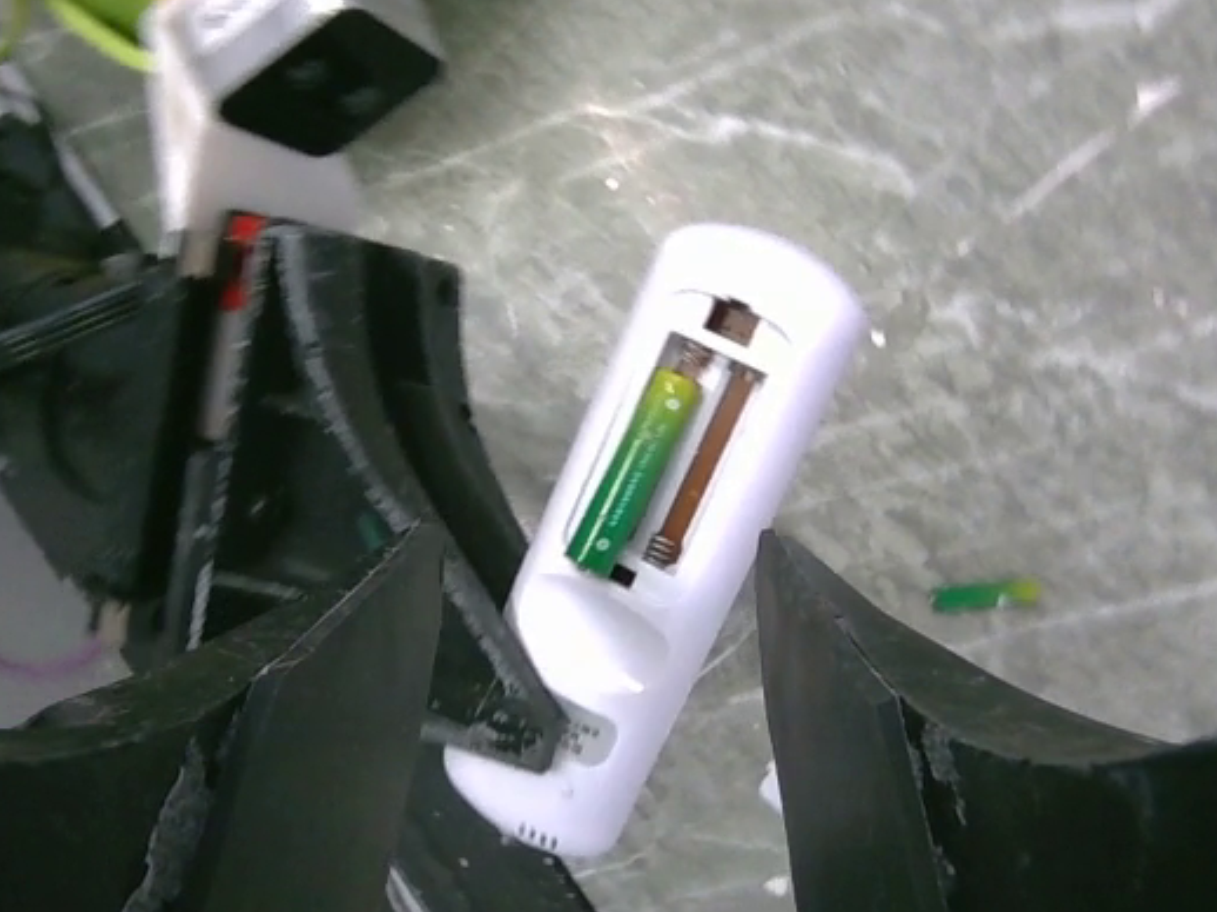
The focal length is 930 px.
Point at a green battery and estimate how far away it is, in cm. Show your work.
Position in the image: (668, 405)
Edges: (586, 570), (693, 353)
Size in the image = sqrt((693 - 586)^2 + (570 - 353)^2) = 242 px
Physical size: about 5.3 cm
Depth = focal length * physical size / size in the image = 930 * 5.3 / 242 = 20.4 cm
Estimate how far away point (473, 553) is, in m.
0.223
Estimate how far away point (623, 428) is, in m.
0.202
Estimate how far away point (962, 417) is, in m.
0.408
